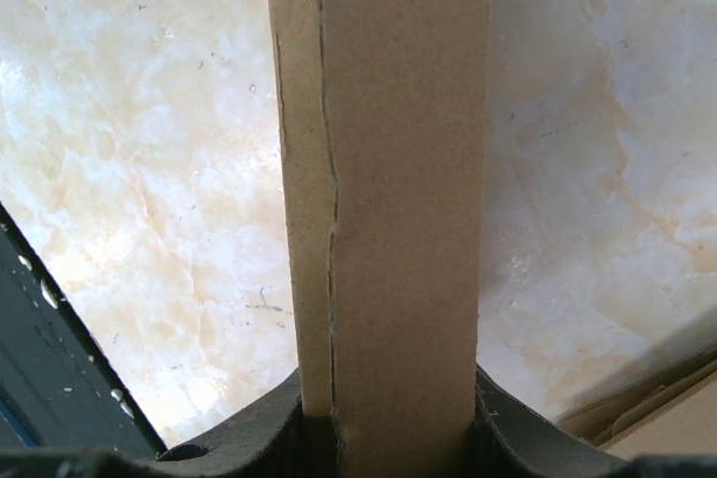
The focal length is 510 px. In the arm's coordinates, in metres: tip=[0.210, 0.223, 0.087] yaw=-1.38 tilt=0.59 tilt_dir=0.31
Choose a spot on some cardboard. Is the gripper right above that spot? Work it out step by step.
Cardboard: pixel (380, 61)
Where the gripper would land: (393, 352)
Gap right in the image ≈ 0.004 m
Gap up in the image ≈ 0.072 m
Image right, in the arm's axes = (cos(yaw), sin(yaw)) = (cos(-1.38), sin(-1.38)) = (0.190, -0.982)
Image up, in the arm's axes = (-sin(yaw), cos(yaw)) = (0.982, 0.190)
Move = gap right · image right + gap up · image up = 0.004 · (0.190, -0.982) + 0.072 · (0.982, 0.190) = (0.071, 0.010) m
Goal = tip + move = (0.210, 0.223) + (0.071, 0.010) = (0.281, 0.233) m
Distance to move = √(0.071² + 0.010²) = 0.072 m
Lined up (within 0.02 m)? 0.072 ≥ 0.02, so no
